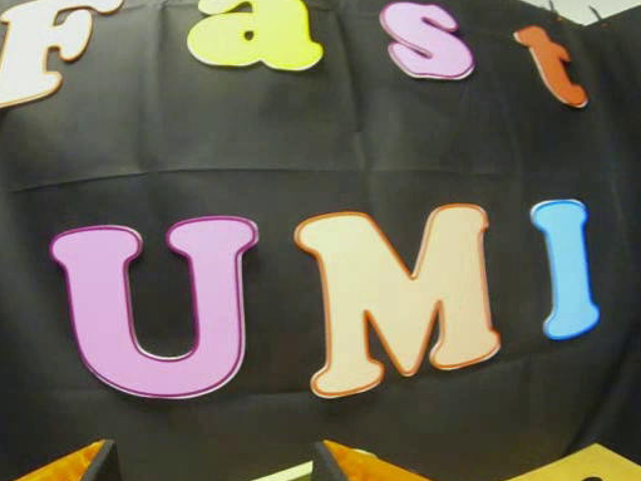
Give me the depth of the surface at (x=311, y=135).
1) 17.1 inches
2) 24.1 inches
2)
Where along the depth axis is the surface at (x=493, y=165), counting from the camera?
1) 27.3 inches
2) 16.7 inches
1)
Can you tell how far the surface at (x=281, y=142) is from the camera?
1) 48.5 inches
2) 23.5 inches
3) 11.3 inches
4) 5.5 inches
2)
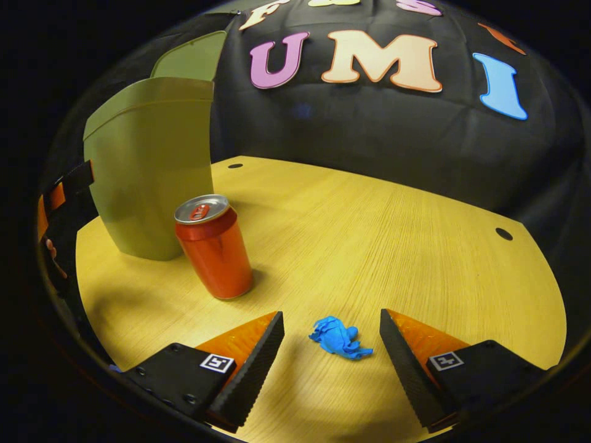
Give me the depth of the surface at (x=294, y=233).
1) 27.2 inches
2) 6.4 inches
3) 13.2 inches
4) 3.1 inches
3)
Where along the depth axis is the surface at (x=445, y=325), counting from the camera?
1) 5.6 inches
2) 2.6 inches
1)
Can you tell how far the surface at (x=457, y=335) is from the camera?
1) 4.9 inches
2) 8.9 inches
1)
